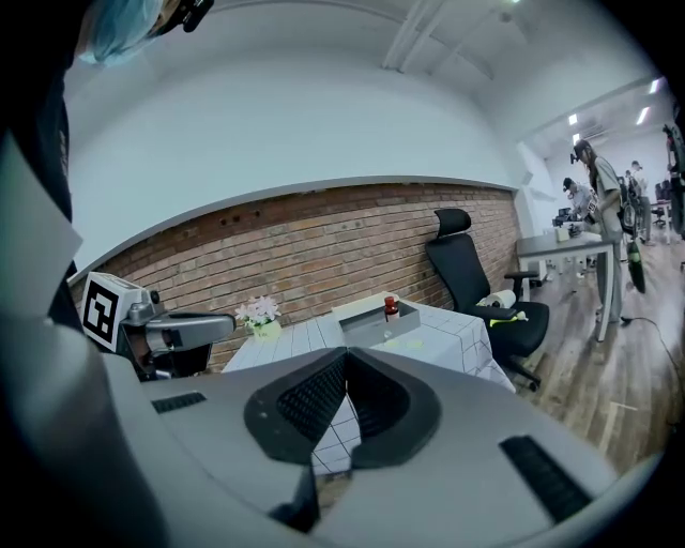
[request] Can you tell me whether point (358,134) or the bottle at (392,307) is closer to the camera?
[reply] I'd say the bottle at (392,307).
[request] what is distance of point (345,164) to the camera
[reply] Its depth is about 782 mm.
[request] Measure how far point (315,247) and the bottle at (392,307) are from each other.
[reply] I'd say 551 mm.
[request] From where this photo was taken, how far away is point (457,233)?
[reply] That's 1068 mm.
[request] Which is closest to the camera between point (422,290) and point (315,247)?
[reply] I'd say point (315,247).
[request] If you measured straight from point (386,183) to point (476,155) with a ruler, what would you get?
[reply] Estimated: 1203 mm.
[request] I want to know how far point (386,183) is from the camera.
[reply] That's 1003 mm.
